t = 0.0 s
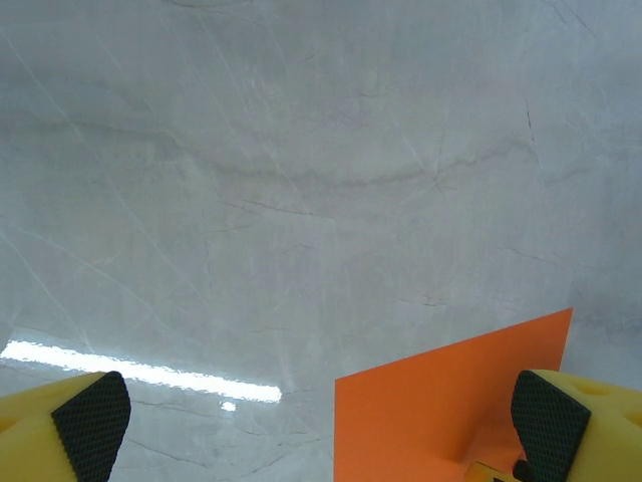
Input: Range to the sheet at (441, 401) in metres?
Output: 0.255 m
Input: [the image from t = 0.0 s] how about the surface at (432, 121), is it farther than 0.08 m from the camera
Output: yes
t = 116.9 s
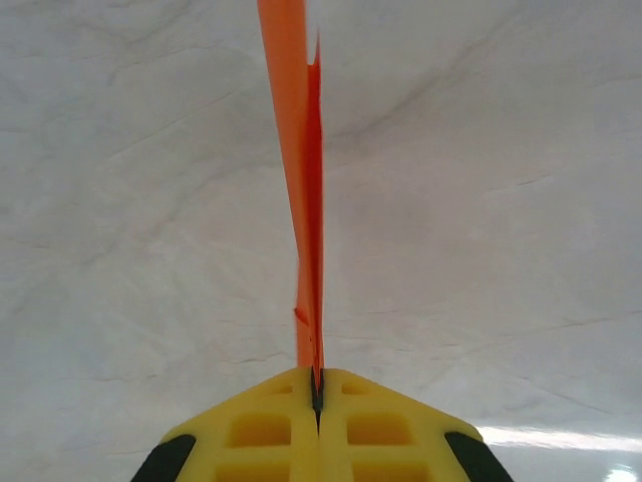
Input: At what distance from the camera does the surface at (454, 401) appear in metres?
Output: 0.226 m
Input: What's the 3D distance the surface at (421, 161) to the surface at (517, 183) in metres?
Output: 0.052 m
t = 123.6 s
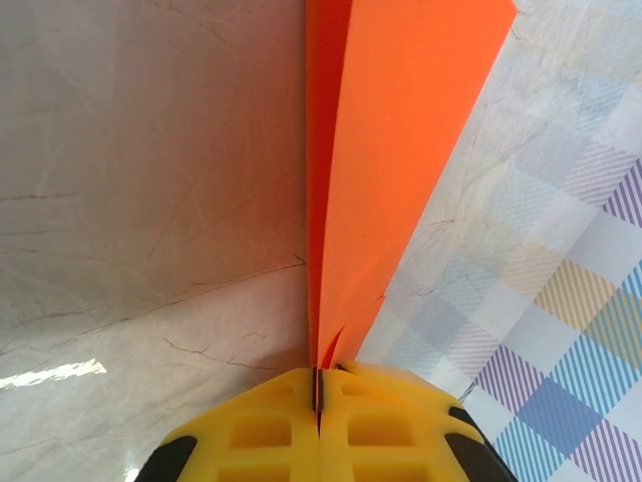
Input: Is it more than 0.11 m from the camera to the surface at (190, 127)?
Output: no
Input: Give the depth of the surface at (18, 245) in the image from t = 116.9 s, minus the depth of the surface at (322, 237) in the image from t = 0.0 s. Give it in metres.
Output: 0.104 m
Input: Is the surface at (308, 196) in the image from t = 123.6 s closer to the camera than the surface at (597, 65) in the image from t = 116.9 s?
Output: yes
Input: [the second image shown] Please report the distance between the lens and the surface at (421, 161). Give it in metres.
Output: 0.223 m
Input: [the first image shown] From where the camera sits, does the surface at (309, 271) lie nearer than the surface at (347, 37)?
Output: no
